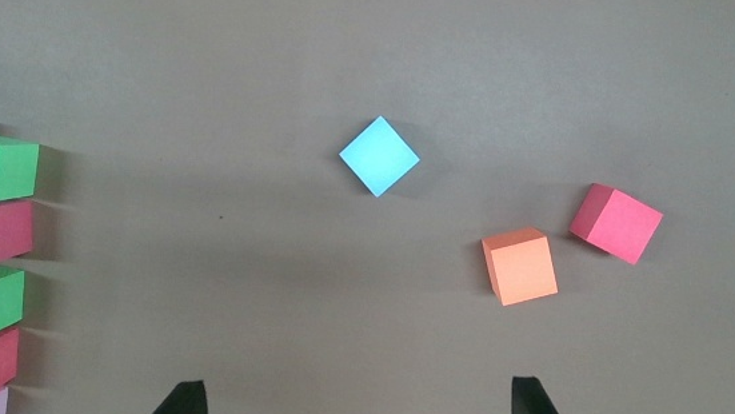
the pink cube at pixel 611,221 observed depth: 21.2in
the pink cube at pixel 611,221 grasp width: 3.1in
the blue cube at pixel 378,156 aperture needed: 2.3in
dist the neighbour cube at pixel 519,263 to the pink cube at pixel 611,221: 4.2in
